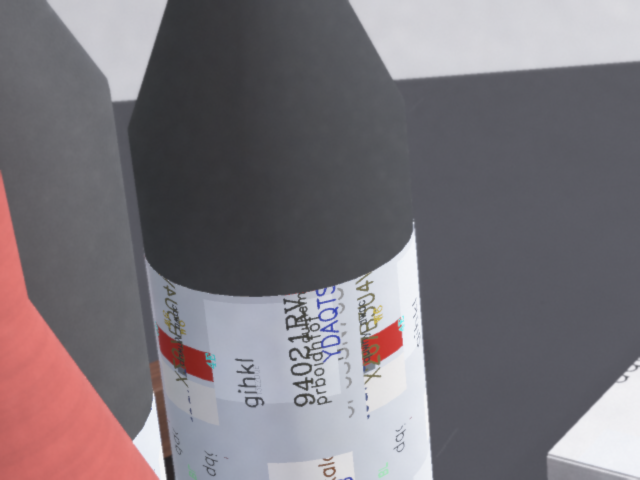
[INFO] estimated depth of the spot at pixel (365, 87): 51 centimetres
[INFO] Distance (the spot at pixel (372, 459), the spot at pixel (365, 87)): 11 centimetres
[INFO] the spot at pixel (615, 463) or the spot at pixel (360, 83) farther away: The spot at pixel (615, 463)
